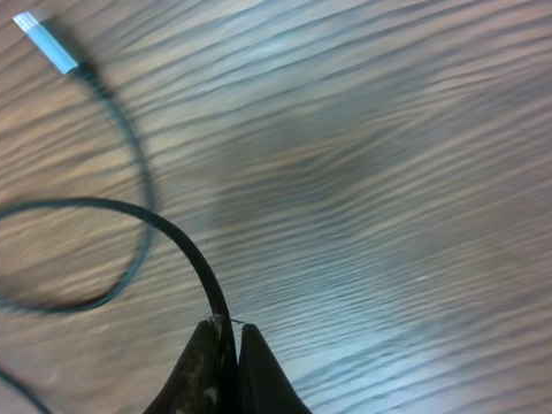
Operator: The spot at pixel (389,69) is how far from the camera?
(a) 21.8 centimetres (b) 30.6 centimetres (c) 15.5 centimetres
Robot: (c) 15.5 centimetres
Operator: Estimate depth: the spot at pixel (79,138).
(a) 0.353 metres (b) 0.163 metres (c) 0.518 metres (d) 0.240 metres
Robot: (b) 0.163 metres
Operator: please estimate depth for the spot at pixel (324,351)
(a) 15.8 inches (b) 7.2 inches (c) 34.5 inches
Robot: (b) 7.2 inches
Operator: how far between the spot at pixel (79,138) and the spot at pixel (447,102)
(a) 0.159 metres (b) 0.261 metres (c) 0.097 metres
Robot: (a) 0.159 metres
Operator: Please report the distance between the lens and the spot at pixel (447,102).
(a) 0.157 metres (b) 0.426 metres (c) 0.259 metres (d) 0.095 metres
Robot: (a) 0.157 metres
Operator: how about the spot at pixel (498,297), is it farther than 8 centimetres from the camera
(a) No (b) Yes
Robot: (b) Yes
